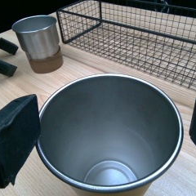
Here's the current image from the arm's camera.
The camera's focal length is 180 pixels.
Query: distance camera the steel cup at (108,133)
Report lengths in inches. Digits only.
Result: 6.5
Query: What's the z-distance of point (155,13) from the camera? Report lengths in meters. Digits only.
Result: 0.541
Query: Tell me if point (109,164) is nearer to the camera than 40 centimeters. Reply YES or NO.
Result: YES.
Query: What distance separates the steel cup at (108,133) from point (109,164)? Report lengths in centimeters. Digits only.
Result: 3.6
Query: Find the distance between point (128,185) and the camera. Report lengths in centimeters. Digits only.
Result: 7.2
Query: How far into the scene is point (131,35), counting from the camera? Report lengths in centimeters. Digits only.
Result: 43.5
